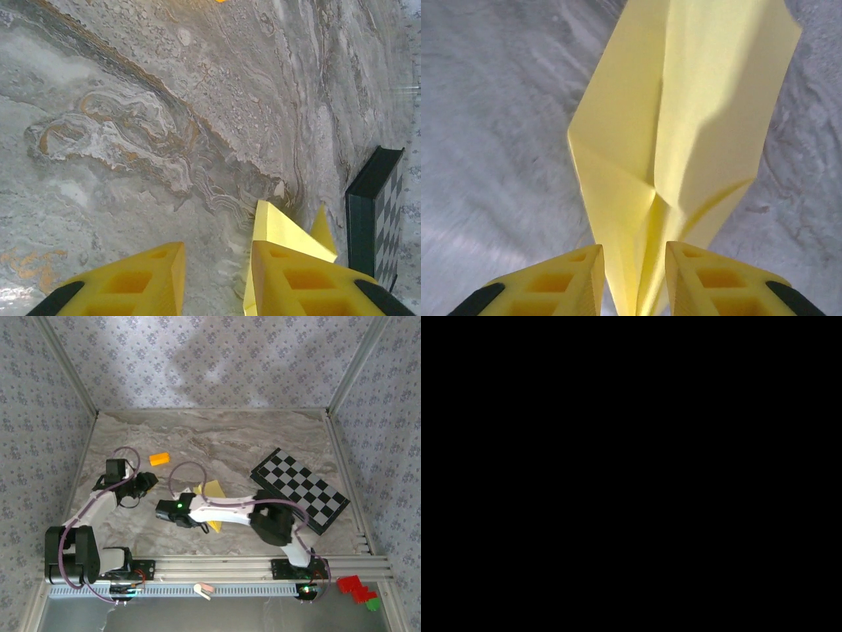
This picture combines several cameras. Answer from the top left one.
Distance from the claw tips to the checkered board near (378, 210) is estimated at 42.1 cm.
